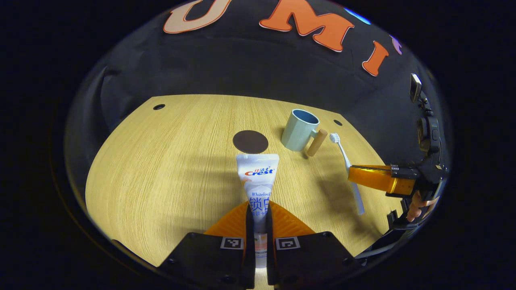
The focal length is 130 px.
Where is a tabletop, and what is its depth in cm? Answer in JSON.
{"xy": [169, 161], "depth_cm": 24.0}
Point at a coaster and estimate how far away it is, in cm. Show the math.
Pixel: (250, 141)
Opposite edges: (232, 141), (268, 141)
Size in pixels = 268 - 232 = 36 px
Physical size ≈ 9.5 cm
Distance = focal length * physical size / size in pixels = 130 * 9.5 / 36 = 34.3 cm
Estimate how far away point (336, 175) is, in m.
0.305
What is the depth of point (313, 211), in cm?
22.2
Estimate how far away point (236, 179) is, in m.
0.250
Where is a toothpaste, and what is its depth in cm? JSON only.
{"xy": [258, 181], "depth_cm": 12.7}
